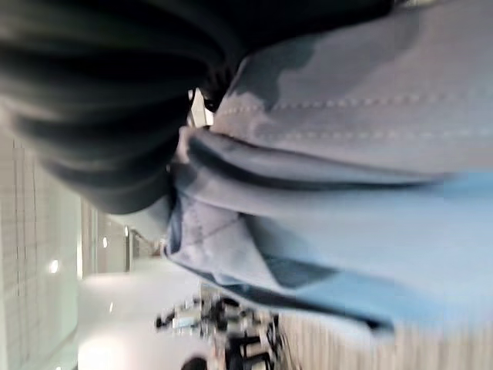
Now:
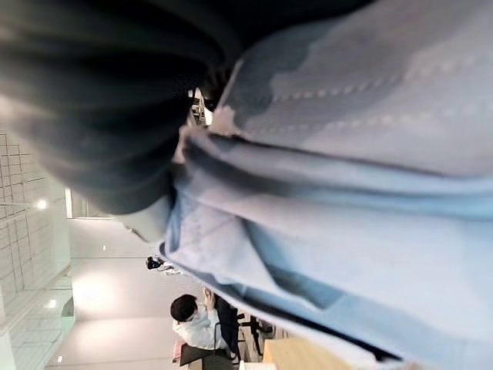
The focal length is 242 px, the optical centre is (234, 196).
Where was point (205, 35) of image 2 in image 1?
on the gripper
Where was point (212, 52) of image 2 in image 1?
on the gripper
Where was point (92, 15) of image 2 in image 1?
on the gripper
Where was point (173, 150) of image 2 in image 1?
on the gripper
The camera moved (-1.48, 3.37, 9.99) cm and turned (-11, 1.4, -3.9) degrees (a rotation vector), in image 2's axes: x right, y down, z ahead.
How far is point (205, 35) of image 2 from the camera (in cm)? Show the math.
In image 1: it moves with the camera, so can't triangulate
Depth by eye ≈ 11.8 cm
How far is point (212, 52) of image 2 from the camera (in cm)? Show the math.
In image 1: it moves with the camera, so can't triangulate
Depth by eye ≈ 12.9 cm
